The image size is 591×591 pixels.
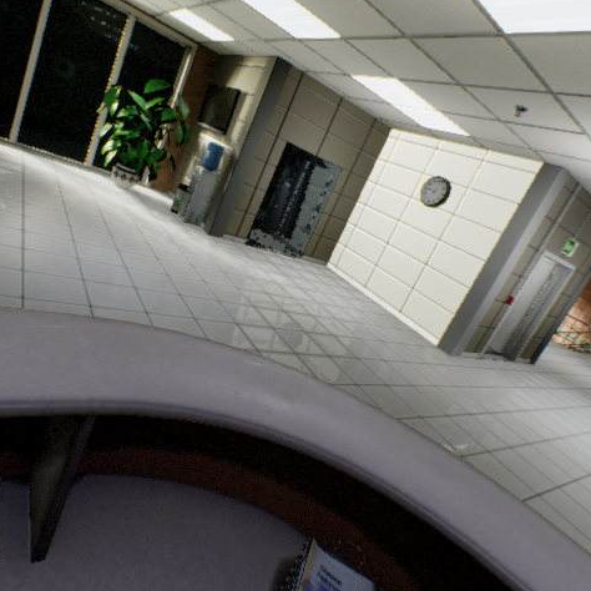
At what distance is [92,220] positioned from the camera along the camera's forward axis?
17.4 feet

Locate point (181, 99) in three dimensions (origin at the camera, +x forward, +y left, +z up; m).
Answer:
(7.27, 2.21, 3.79)

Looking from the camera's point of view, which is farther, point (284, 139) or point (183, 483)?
point (284, 139)

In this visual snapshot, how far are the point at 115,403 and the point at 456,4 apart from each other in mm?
3493

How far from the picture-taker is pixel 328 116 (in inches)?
292

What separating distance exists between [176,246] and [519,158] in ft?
18.2

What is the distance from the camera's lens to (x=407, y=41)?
150 inches

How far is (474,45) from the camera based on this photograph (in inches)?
132

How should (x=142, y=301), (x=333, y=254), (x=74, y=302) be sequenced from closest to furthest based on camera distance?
(x=74, y=302) < (x=142, y=301) < (x=333, y=254)

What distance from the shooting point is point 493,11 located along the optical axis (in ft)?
9.07

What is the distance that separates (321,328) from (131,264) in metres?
2.50

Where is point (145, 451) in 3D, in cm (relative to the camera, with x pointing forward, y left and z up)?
(116, 43, -44)

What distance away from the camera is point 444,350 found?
6901mm

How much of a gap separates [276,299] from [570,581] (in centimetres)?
479

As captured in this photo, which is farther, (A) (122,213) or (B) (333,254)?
(B) (333,254)

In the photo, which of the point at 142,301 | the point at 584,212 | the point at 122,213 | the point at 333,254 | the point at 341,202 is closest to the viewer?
the point at 142,301

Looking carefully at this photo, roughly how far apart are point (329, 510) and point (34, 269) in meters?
3.43

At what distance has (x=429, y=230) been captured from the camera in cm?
742

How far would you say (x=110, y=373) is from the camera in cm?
85

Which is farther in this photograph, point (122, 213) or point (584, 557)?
point (122, 213)

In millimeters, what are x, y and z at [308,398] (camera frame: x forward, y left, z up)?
(1127, -32, -277)

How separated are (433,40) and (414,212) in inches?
170

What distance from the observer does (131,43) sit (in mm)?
7466
